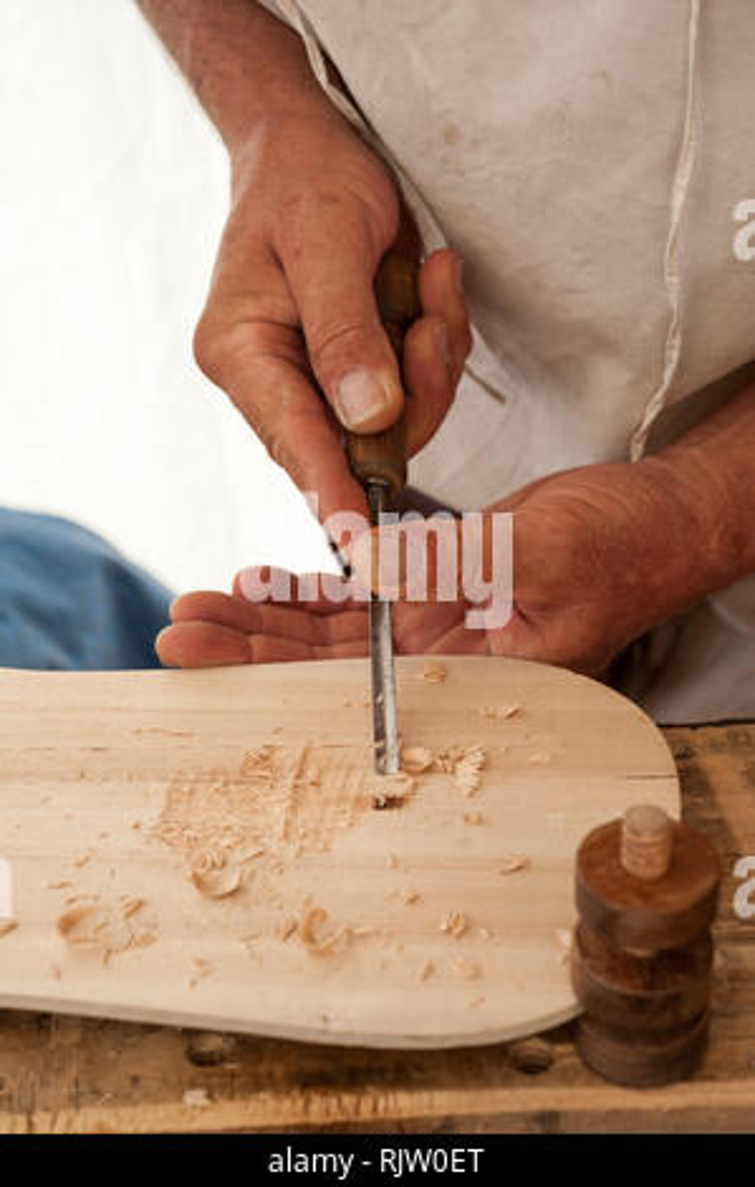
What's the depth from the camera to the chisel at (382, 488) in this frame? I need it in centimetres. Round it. 88 centimetres
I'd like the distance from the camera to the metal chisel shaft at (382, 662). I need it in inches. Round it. 33 inches
